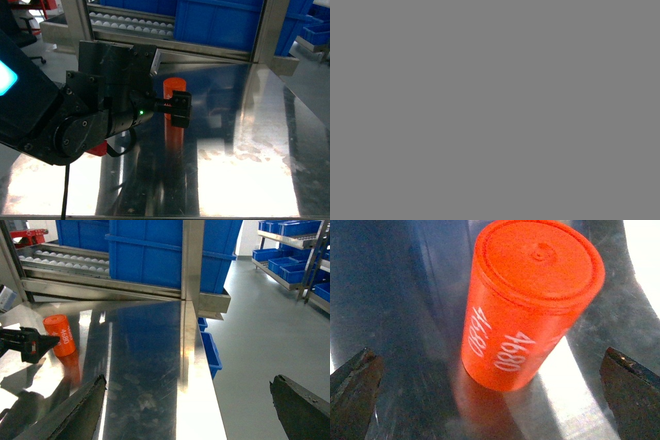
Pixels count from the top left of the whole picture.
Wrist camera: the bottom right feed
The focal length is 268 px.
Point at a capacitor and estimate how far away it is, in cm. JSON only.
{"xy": [530, 303], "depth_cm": 8.7}
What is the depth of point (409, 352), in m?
0.172
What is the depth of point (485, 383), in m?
0.139
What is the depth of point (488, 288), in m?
0.092
